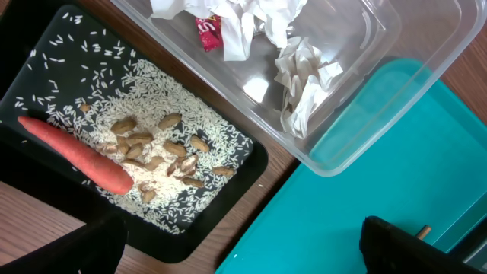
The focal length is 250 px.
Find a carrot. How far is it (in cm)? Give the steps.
Location: (76, 154)
Edge pixels: (69, 161), (81, 142)
Size in the image = √((81 − 69)² + (161 − 142)²) = 22 px
Real size ≈ 2.3 cm
Depth = focal length × real size / size in the image = 250 × 2.3 / 22 = 26.1 cm
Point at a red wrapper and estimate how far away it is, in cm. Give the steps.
Location: (208, 32)
Edge pixels: (207, 19), (212, 48)
Size in the image = √((212 − 207)² + (48 − 19)²) = 29 px
Real size ≈ 2.6 cm
Depth = focal length × real size / size in the image = 250 × 2.6 / 29 = 22.4 cm
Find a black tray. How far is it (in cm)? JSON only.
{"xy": [251, 164], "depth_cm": 30.5}
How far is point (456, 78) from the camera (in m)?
0.317
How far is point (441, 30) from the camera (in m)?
0.213
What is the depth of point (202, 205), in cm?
32.1
